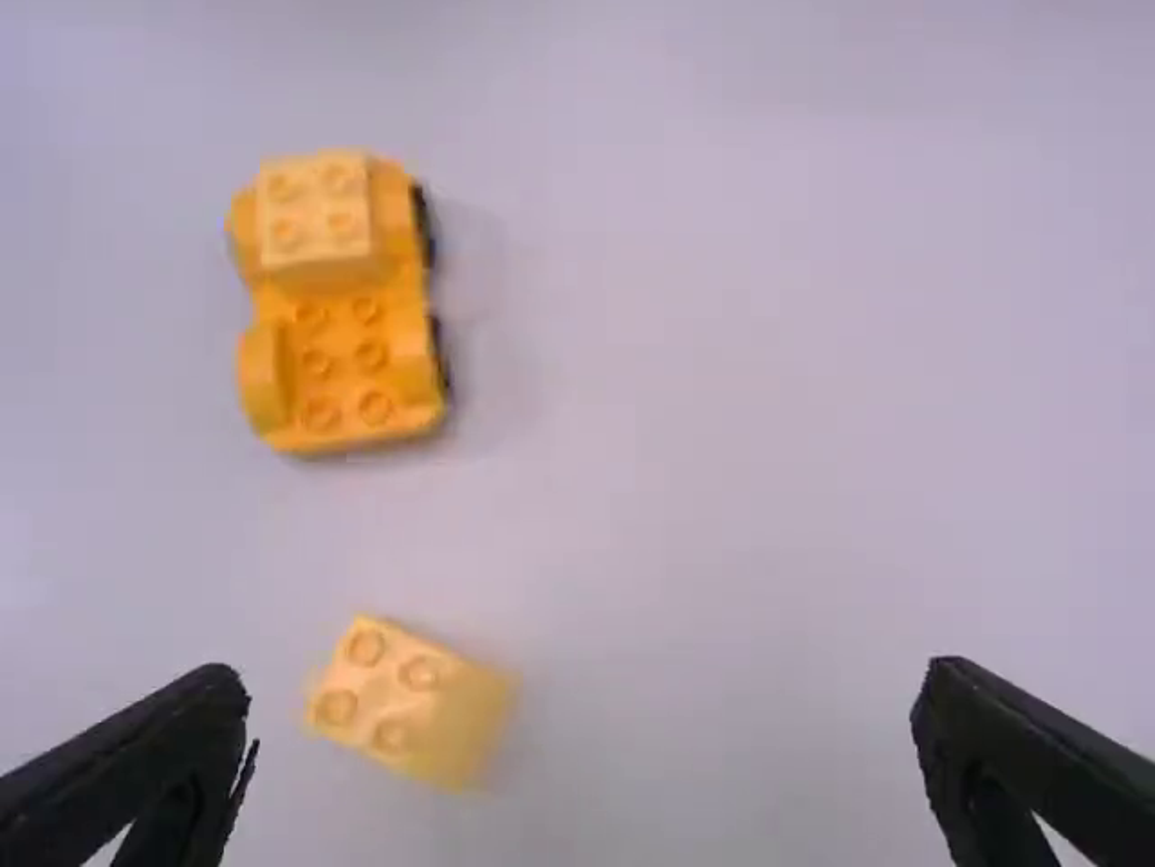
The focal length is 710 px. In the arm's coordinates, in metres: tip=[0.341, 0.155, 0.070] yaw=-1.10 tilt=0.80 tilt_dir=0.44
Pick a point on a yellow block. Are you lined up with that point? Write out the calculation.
Yellow block: at (388, 699)
Spot straight below the gripper: (572, 701)
Error right in the image ≈ -0.046 m
Error up in the image ≈ 0.001 m
Image right, in the arm's axes = (cos(yaw), sin(yaw)) = (cos(-1.10), sin(-1.10)) = (0.454, -0.891)
Image up, in the arm's axes = (-sin(yaw), cos(yaw)) = (0.891, 0.454)
Move = error right × image right + error up × image up = -0.046 × (0.454, -0.891) + 0.001 × (0.891, 0.454) = (-0.020, 0.041) m
New position = tip + move = (0.341, 0.155) + (-0.020, 0.041) = (0.321, 0.196) m
Length of the move = √((-0.020)² + 0.041²) = 0.046 m
Lined up (within 0.02 m)? 0.046 ≥ 0.02, so no
